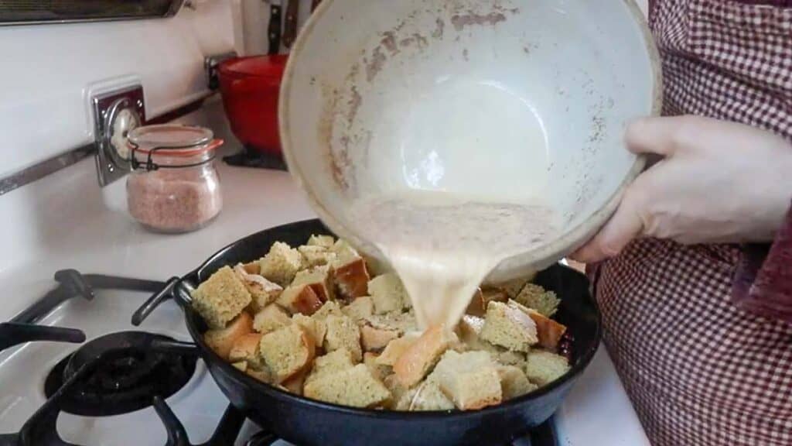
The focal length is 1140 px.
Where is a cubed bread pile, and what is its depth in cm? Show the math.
Position in the image: (373, 334)
Endpoints: (192, 306), (566, 362)
Apparent size = √((566 − 192)² + (362 − 306)²) = 378 px
True size ≈ 26.6 cm
Depth = focal length × true size ÷ apparent size = 1140 × 26.6 ÷ 378 = 80.2 cm
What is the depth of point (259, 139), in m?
1.247
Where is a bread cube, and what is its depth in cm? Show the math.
Position in the image: (349, 388)
Endpoints: (304, 386), (390, 392)
Apparent size = √((390 − 304)² + (392 − 386)²) = 86 px
True size ≈ 5.5 cm
Depth = focal length × true size ÷ apparent size = 1140 × 5.5 ÷ 86 = 72.9 cm
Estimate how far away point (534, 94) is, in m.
0.856
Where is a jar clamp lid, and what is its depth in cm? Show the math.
Position in the image: (171, 145)
Endpoints: (129, 146), (222, 144)
Apparent size = √((222 − 129)² + (146 − 144)²) = 93 px
True size ≈ 8.2 cm
Depth = focal length × true size ÷ apparent size = 1140 × 8.2 ÷ 93 = 100.5 cm
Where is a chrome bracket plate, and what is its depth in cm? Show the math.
Position in the image: (116, 129)
Endpoints: (103, 186), (124, 87)
Apparent size = √((124 − 103)² + (186 − 87)²) = 101 px
True size ≈ 9.3 cm
Depth = focal length × true size ÷ apparent size = 1140 × 9.3 ÷ 101 = 105.0 cm
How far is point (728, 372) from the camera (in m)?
0.828
